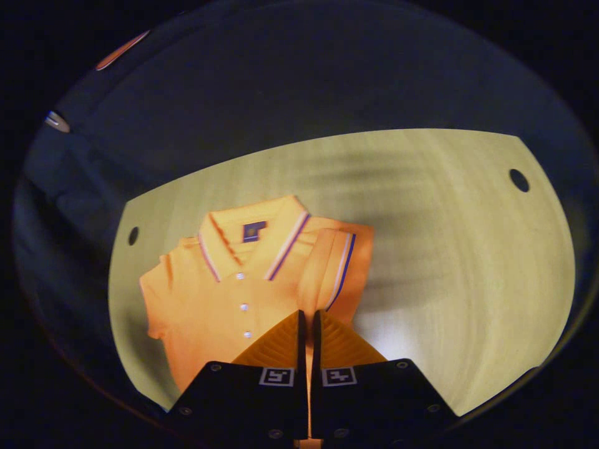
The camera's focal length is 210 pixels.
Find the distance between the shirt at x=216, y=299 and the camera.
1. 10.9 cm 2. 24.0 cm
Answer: 2
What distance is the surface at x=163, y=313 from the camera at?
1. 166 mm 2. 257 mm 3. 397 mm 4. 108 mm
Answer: 2
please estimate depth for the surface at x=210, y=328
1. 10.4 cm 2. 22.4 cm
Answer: 2
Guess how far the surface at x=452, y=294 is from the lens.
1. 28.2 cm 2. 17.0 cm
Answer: 2
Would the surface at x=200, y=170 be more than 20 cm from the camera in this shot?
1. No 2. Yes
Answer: 2
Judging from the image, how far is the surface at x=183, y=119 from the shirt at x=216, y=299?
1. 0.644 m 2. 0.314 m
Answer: 2
